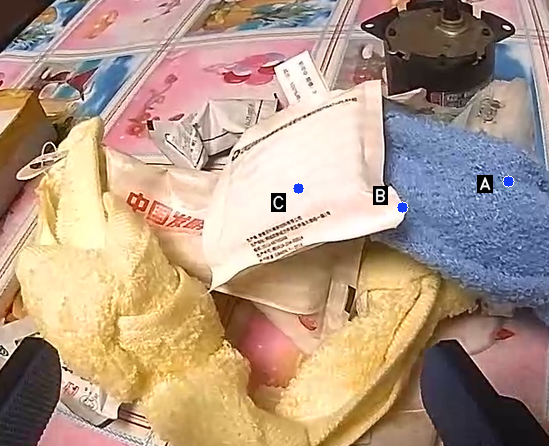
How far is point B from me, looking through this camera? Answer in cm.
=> 14.0
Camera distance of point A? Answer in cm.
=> 13.6
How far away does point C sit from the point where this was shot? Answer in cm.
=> 16.2
